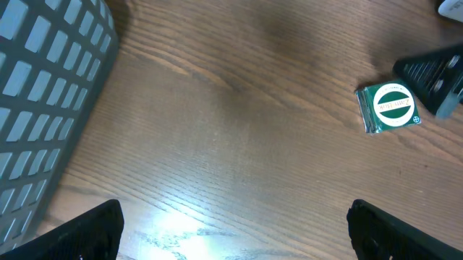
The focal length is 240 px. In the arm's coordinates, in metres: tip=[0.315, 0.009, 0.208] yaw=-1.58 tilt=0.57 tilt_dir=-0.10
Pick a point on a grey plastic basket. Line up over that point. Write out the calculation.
Grey plastic basket: pixel (58, 38)
Where the gripper would land: (221, 173)
Error right in the picture: about -0.141 m
Error up in the picture: about 0.119 m
Picture right, in the arm's axes = (cos(yaw), sin(yaw)) = (cos(-1.58), sin(-1.58)) = (-0.009, -1.000)
Picture up, in the arm's axes = (-sin(yaw), cos(yaw)) = (1.000, -0.009)
Move = error right * picture right + error up * picture up = -0.141 * (-0.009, -1.000) + 0.119 * (1.000, -0.009) = (0.120, 0.140) m
New position = tip + move = (0.315, 0.009) + (0.120, 0.140) = (0.435, 0.149) m
Length of the move = sqrt(0.120^2 + 0.140^2) = 0.184 m
Lined up already (within 0.02 m)? 0.184 >= 0.02, so no
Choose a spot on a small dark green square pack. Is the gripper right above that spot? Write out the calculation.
Small dark green square pack: pixel (386, 101)
Where the gripper would land: (221, 173)
Error right in the picture: about 0.210 m
Error up in the picture: about 0.096 m
Picture right, in the arm's axes = (cos(yaw), sin(yaw)) = (cos(-1.58), sin(-1.58)) = (-0.009, -1.000)
Picture up, in the arm's axes = (-sin(yaw), cos(yaw)) = (1.000, -0.009)
Move = error right * picture right + error up * picture up = 0.210 * (-0.009, -1.000) + 0.096 * (1.000, -0.009) = (0.094, -0.211) m
New position = tip + move = (0.315, 0.009) + (0.094, -0.211) = (0.409, -0.202) m
Length of the move = sqrt(0.094^2 + (-0.211)^2) = 0.231 m
Lined up (within 0.02 m)? 0.231 >= 0.02, so no
